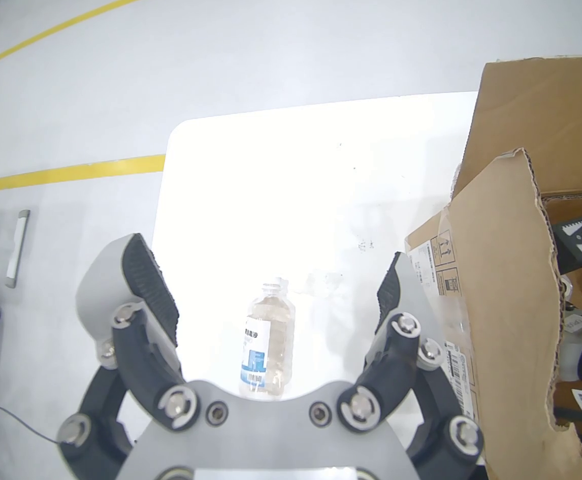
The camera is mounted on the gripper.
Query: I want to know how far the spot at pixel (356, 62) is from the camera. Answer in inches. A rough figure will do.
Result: 47 inches
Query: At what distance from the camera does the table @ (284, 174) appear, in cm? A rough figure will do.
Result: 46 centimeters
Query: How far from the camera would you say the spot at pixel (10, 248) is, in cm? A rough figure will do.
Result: 128 centimeters
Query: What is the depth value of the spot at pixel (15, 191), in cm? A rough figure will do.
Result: 138 centimeters
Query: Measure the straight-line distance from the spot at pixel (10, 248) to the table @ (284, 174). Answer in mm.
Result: 1927 millimeters
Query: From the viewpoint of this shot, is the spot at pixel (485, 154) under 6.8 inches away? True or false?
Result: false
